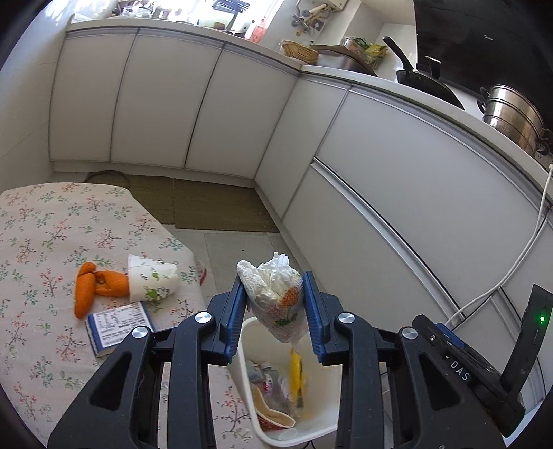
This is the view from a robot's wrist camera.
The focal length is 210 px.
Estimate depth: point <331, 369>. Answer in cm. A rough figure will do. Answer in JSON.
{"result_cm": 37}

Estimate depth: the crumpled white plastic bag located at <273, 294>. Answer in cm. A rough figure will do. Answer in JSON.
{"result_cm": 10}

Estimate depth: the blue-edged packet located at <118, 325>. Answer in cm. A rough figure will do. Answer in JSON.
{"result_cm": 20}

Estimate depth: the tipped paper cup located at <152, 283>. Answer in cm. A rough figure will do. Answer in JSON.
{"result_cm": 26}

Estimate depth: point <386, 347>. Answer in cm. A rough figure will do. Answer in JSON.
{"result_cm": 6}

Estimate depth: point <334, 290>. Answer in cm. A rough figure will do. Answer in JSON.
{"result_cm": 66}

